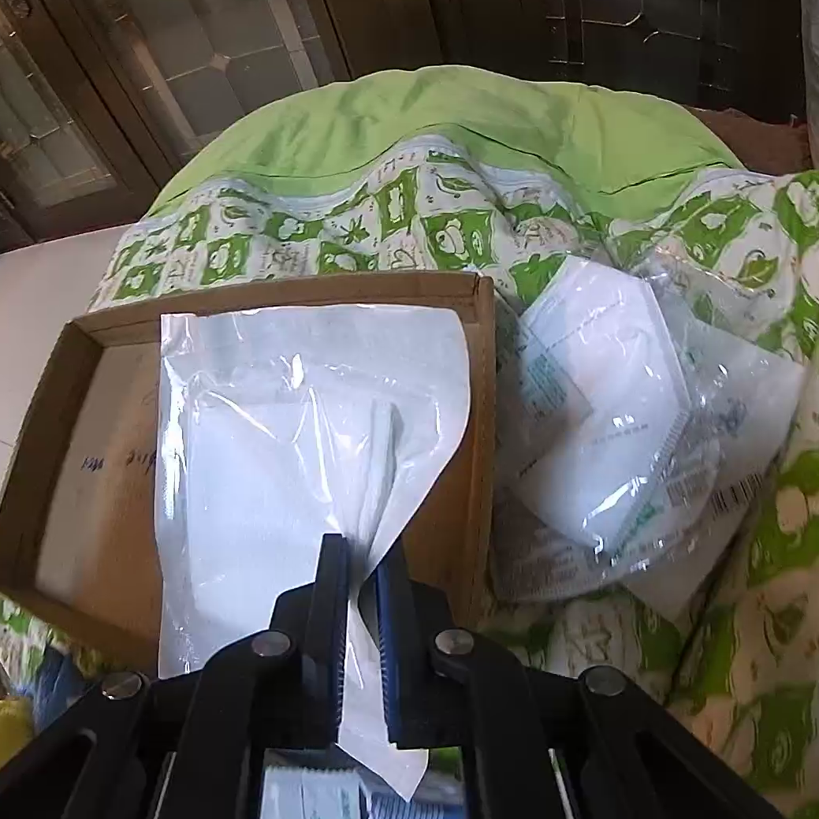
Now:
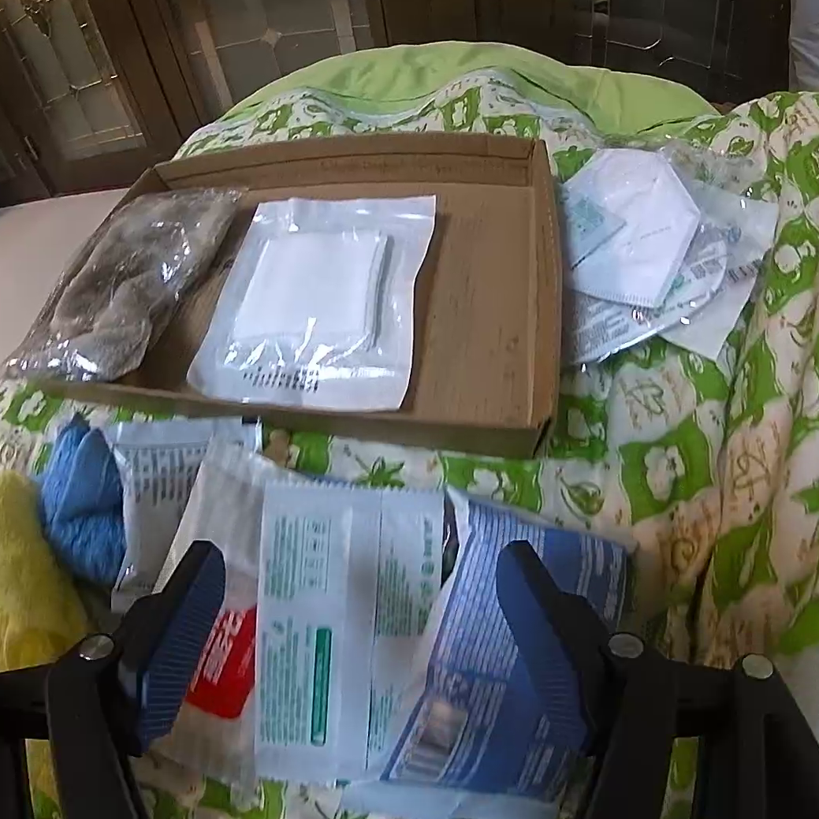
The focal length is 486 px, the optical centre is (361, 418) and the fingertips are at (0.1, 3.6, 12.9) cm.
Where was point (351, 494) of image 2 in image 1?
[278, 773]
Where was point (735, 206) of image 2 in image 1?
[742, 365]
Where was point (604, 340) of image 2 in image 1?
[547, 583]
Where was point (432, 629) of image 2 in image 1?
out of view
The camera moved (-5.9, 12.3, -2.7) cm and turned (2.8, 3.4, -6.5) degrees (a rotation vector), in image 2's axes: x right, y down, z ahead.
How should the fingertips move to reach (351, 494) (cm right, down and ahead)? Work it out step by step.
Match in image 1: (278, 773)
Lens distortion: too large to triangulate
Depth by eye ≈ 17.7 cm
Right of the camera = (x - centre x) · depth / focal length = (351 - 361) · 17.7 / 486 = -0.4 cm
Down from the camera = (y - centre y) · depth / focal length = (494 - 418) · 17.7 / 486 = 2.8 cm
From the fingertips = (right, down, depth) - fingertips = (-0.4, 2.8, 17.7) - (0.1, 3.6, 12.9) = (-0.5, -0.8, 4.8) cm
Would the fingertips close on that exact spot? no
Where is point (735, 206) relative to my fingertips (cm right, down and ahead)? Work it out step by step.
Match in image 1: (742, 365)
Lens distortion: too large to triangulate
Depth by eye ≈ 19.3 cm
Right of the camera ≈ 21.0 cm
Down from the camera ≈ -11.9 cm
From the fingertips = (right, down, depth) - fingertips = (21.0, -11.9, 19.3) - (0.1, 3.6, 12.9) = (20.9, -15.5, 6.4) cm
Would the fingertips close on that exact spot? no
